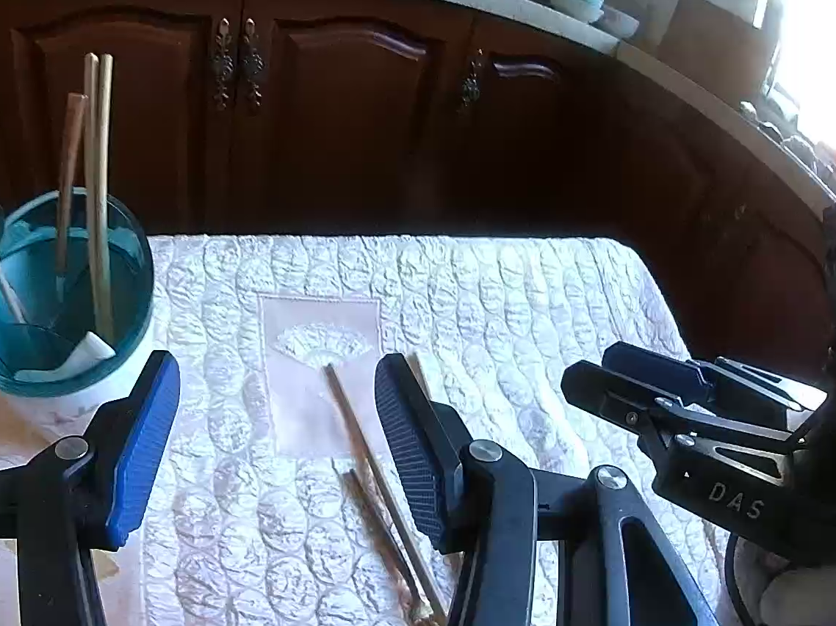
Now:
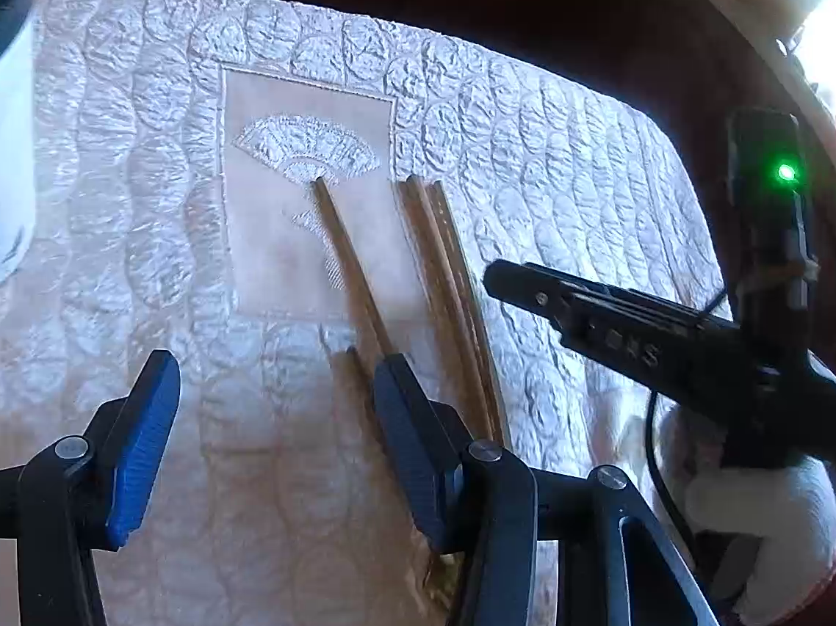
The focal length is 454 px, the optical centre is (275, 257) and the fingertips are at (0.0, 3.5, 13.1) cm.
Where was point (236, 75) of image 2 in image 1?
[268, 300]
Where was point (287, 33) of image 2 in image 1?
[300, 266]
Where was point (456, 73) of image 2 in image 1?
[424, 269]
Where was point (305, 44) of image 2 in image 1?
[312, 272]
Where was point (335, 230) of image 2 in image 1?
[340, 397]
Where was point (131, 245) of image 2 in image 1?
[210, 416]
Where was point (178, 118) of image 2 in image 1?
[233, 332]
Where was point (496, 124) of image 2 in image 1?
[460, 299]
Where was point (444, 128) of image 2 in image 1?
[417, 313]
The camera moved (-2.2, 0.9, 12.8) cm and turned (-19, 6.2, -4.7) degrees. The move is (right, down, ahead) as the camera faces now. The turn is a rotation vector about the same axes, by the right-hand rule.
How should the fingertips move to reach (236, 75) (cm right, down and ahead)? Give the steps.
In image 1: (268, 300)
Lens distortion: too large to triangulate
Depth by eye ~ 22.6 cm
Right of the camera ~ -2.1 cm
Down from the camera ~ -9.6 cm
Offset = (right, down, depth) - fingertips = (-2.1, -9.6, 22.6) - (0.0, 3.5, 13.1) = (-2.1, -13.1, 9.5) cm
Between the fingers? no
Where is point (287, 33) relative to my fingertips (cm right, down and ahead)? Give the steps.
In image 1: (300, 266)
Lens distortion: too large to triangulate
Depth by eye ~ 22.9 cm
Right of the camera ~ 0.7 cm
Down from the camera ~ -12.4 cm
Offset = (right, down, depth) - fingertips = (0.7, -12.4, 22.9) - (0.0, 3.5, 13.1) = (0.7, -15.9, 9.8) cm
Between the fingers? no
